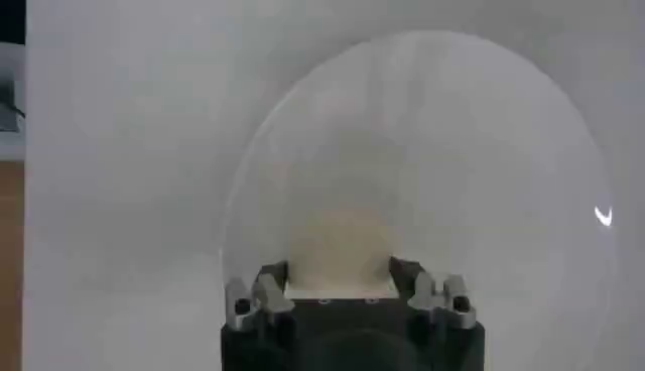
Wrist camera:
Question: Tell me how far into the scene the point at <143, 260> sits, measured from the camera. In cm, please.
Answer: Approximately 21.7 centimeters

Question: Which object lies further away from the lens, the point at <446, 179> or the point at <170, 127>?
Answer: The point at <446, 179>

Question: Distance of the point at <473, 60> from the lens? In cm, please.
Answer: Approximately 24.2 centimeters

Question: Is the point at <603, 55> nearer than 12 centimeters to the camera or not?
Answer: No

